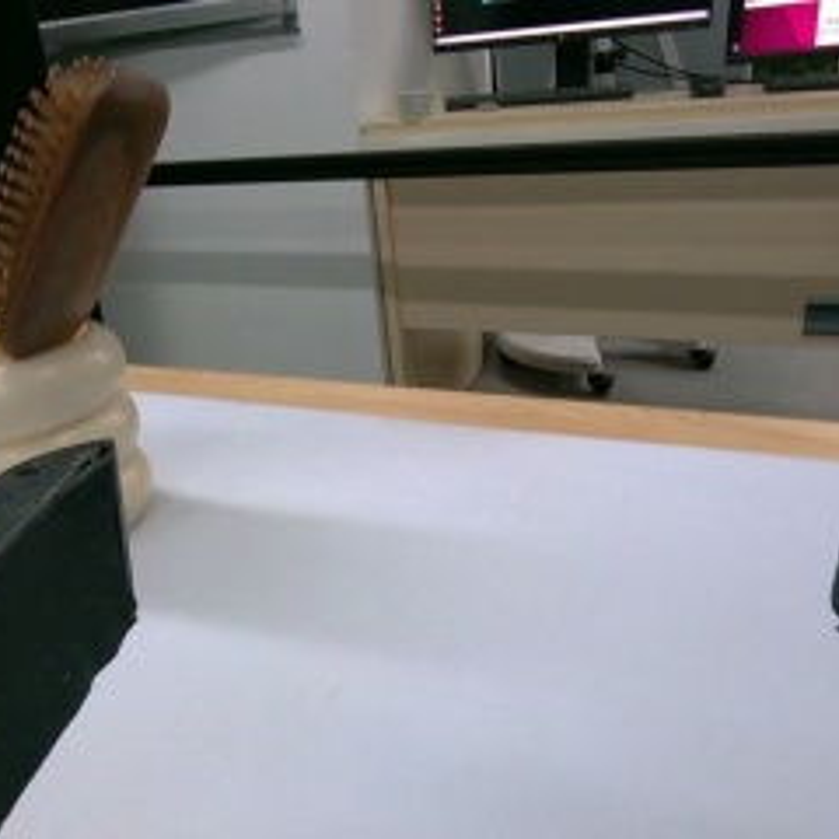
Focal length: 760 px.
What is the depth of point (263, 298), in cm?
168.7
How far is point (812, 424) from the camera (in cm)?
47.0
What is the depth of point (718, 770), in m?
0.23
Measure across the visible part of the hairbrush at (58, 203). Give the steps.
Physical size ≈ 12.5 cm
Edges: (1, 348), (115, 63)
Size in pixels = √((115 - 1)² + (348 - 63)²) = 307 px
